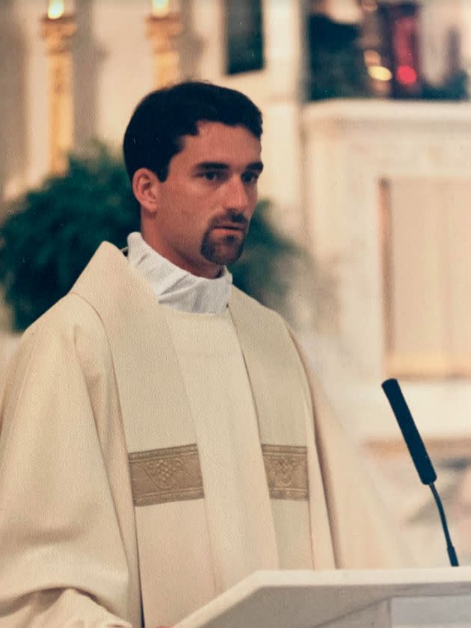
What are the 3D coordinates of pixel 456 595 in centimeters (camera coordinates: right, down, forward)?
(33, 42, 421)

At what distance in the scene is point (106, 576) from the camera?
16.9ft

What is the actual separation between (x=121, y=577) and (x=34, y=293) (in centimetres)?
404

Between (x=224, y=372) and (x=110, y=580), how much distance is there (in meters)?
1.01

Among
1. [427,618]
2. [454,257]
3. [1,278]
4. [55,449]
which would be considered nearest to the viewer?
[427,618]

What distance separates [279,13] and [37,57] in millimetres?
1099

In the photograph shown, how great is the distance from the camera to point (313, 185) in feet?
36.0

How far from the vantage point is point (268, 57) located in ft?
34.7

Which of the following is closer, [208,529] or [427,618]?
[427,618]

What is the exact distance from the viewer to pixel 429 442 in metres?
10.6

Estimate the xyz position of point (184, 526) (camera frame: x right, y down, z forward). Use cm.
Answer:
(-10, 43, 571)

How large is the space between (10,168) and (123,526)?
14.0ft

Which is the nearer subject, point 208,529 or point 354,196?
point 208,529

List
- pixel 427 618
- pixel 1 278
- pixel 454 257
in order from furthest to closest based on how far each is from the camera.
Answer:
pixel 454 257, pixel 1 278, pixel 427 618

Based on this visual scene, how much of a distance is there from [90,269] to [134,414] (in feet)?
1.22

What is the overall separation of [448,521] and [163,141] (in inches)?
204

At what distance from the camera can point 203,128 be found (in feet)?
19.7

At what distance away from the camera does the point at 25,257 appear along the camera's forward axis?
927 centimetres

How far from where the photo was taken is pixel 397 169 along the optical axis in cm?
1166

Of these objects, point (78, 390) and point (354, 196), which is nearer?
point (78, 390)

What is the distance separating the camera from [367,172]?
1137 cm

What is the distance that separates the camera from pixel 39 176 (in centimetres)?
972

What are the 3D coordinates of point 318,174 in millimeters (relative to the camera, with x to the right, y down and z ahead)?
(331, -554, 11203)
